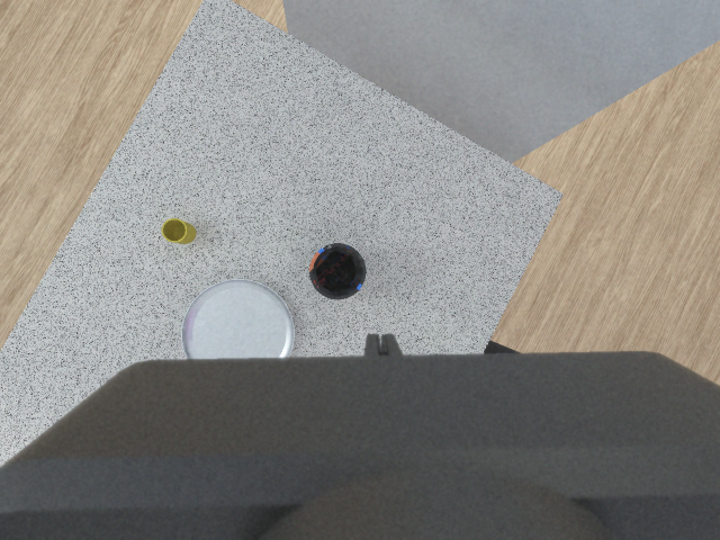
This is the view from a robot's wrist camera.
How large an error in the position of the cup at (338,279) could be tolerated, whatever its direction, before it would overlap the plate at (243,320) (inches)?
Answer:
about 2.3 inches
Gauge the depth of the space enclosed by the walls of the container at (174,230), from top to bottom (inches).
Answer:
about 1.4 inches
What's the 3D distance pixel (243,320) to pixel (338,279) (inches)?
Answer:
about 6.6 inches
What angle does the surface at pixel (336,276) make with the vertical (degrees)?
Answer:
about 90°
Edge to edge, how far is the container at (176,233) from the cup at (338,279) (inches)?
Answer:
about 7.6 inches
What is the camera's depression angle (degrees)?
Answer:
about 85°
